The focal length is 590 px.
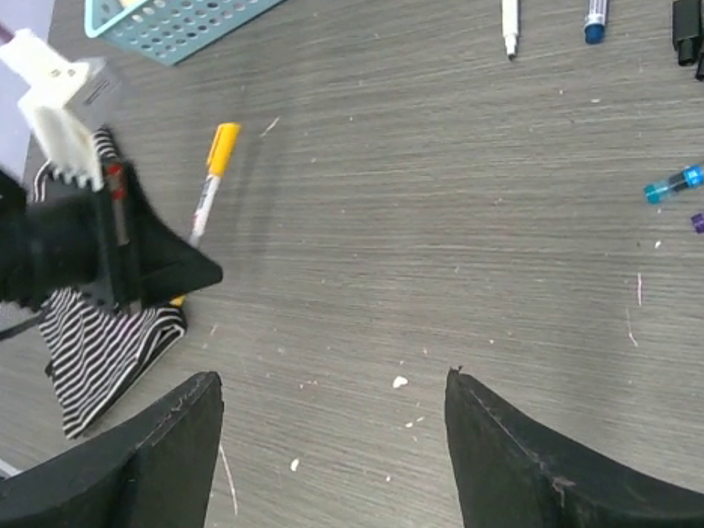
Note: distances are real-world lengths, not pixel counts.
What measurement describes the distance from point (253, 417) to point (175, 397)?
1.139ft

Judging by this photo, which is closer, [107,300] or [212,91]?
[107,300]

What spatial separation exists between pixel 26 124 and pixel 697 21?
0.783 m

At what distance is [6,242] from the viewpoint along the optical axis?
315 mm

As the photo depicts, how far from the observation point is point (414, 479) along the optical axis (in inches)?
14.35

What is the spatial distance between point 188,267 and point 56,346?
0.291m

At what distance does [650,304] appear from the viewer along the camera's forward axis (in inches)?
12.11

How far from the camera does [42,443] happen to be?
0.618 metres

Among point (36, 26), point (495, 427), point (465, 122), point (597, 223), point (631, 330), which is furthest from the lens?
point (36, 26)

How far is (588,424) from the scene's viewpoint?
313 millimetres

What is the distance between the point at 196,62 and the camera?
1.863 ft

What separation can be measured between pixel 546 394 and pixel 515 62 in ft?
0.670

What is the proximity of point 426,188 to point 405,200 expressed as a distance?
17 millimetres

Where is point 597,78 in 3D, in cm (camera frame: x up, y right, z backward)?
(10.5, 13.9, -34.6)

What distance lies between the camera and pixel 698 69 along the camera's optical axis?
1.015ft

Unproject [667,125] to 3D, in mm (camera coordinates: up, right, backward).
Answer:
(73, 166, -320)

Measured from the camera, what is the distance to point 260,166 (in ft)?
1.617

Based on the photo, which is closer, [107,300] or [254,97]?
[107,300]

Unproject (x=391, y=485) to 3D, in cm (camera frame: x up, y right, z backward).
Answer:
(-14.3, 2.6, -37.3)

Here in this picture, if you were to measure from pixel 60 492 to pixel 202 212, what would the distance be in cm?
37.6

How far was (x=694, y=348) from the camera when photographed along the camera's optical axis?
0.293 m

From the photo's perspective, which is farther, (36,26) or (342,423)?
(36,26)

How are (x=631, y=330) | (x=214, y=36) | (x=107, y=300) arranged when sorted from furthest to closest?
(x=214, y=36), (x=107, y=300), (x=631, y=330)
